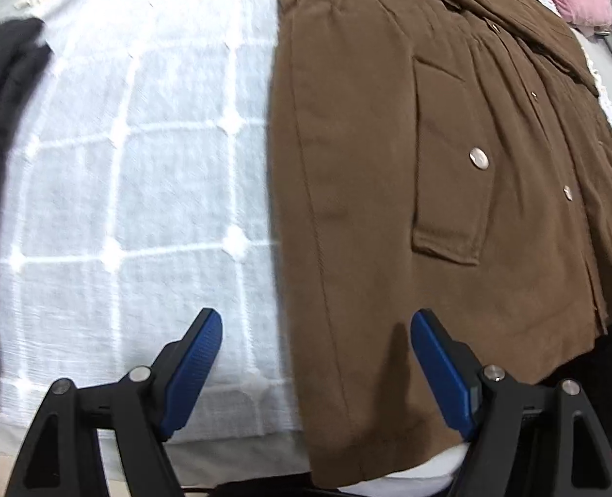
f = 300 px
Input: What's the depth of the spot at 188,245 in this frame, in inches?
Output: Its depth is about 5.4 inches.
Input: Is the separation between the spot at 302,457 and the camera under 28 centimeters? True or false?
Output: True
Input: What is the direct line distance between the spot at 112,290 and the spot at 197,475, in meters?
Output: Just about 0.105 meters.
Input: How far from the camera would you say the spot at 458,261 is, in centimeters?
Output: Looks like 14.9 centimeters.
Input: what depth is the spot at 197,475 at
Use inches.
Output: Maybe 4.5 inches.
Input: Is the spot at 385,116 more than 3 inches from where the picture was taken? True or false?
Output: True
